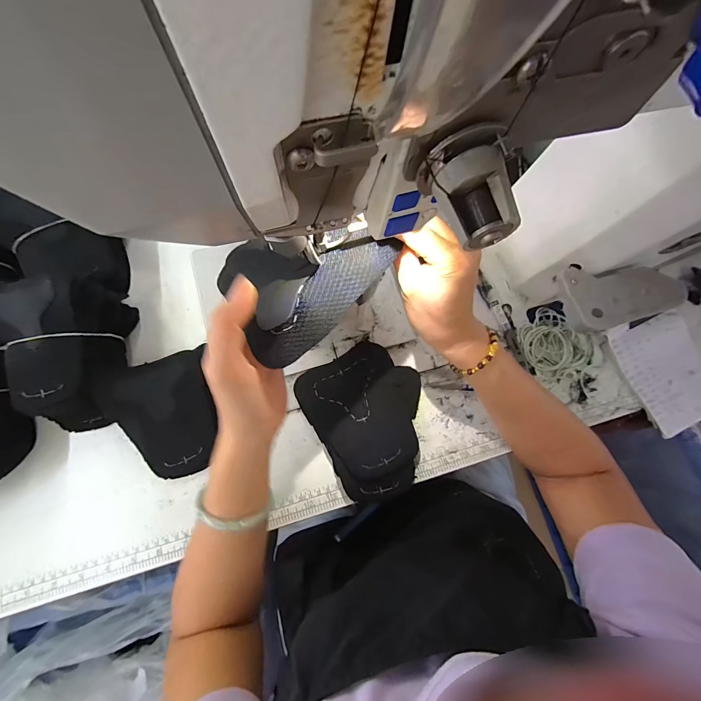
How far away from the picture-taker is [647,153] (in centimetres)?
24.9

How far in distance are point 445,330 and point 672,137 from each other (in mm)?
198

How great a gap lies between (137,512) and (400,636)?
0.296 m

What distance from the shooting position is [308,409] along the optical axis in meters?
0.380

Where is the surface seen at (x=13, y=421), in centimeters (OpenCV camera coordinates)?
(-35.7, 7.5, 35.6)

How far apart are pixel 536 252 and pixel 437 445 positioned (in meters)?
0.248

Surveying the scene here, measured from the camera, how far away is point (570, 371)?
0.407 metres

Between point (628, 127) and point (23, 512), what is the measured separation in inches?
25.94

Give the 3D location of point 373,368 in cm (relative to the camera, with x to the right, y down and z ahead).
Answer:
(2.6, 2.1, 38.1)

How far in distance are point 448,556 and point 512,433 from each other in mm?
128

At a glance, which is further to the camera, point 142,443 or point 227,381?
point 142,443

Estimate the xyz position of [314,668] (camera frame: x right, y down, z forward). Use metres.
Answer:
(-0.023, 0.203, 0.215)

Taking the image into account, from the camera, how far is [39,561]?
1.120ft

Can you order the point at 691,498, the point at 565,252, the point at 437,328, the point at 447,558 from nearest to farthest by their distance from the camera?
the point at 437,328
the point at 447,558
the point at 565,252
the point at 691,498

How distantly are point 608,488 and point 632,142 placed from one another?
0.963 feet

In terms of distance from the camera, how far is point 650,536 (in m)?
0.250

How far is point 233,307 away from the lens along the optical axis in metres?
0.205

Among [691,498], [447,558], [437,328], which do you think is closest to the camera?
[437,328]

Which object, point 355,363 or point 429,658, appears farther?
point 355,363

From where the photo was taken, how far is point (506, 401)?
303 millimetres

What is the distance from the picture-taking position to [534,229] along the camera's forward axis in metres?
0.374

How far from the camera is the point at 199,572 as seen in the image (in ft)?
0.915

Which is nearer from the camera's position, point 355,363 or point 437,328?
point 437,328
